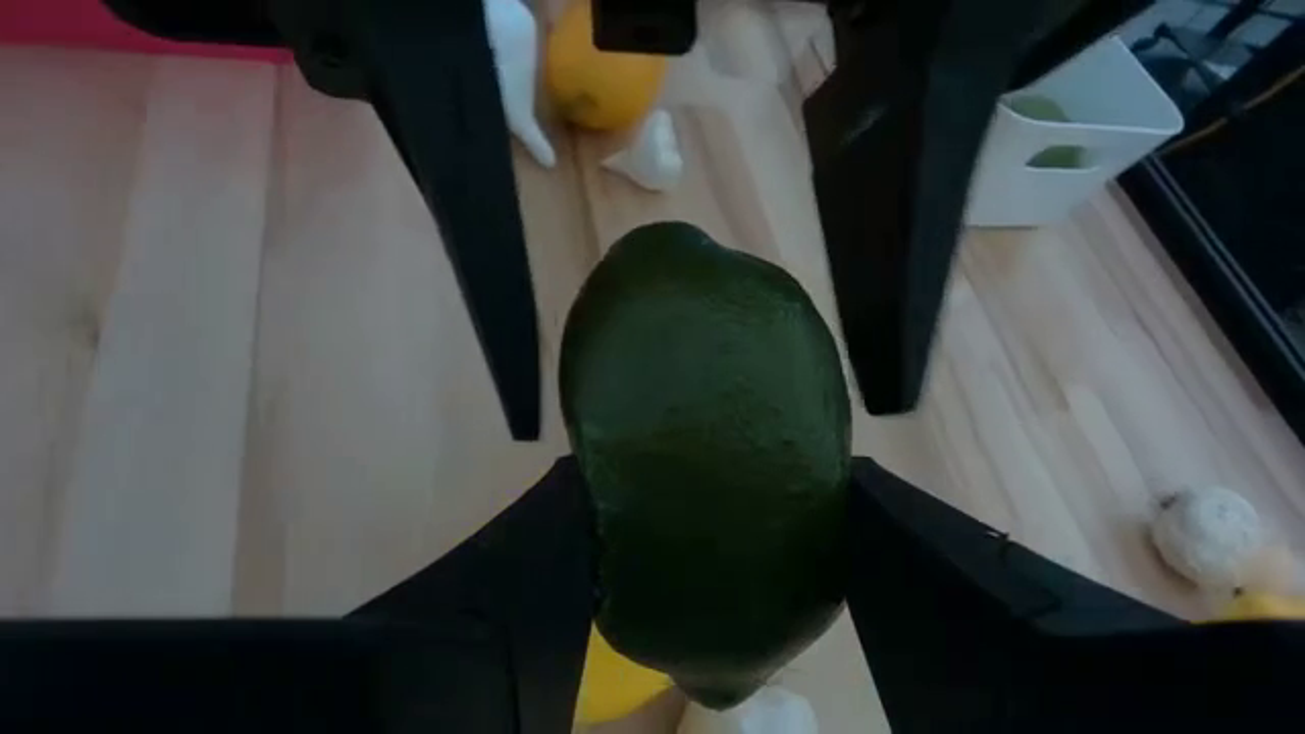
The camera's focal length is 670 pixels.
Looking at the image, the yellow fruit located at (604, 84) is positioned relative to the dark green oval fruit located at (704, 388) in this vertical direction: up.
the yellow fruit located at (604, 84) is the destination; in depth from the camera, the dark green oval fruit located at (704, 388) goes farther
